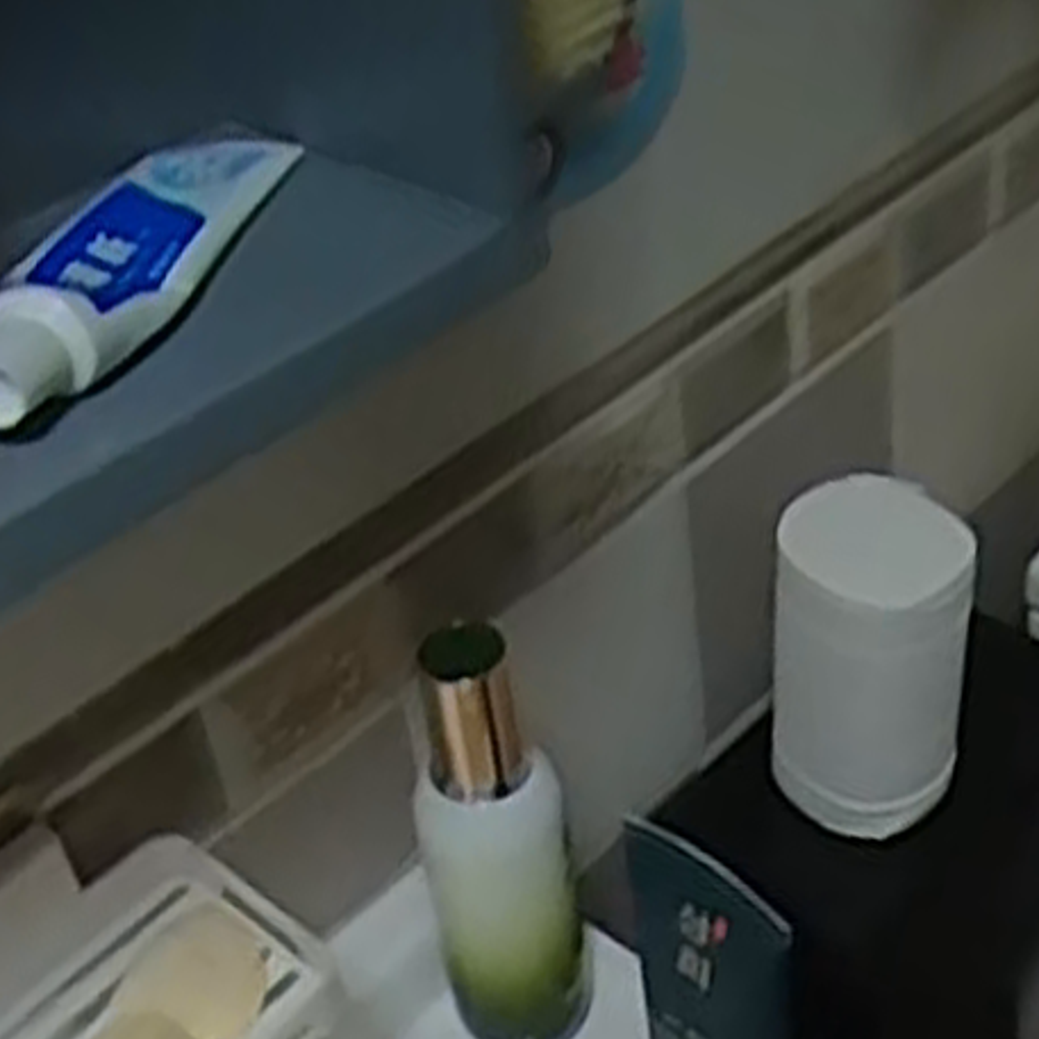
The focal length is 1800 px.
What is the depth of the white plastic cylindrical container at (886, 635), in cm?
71.8
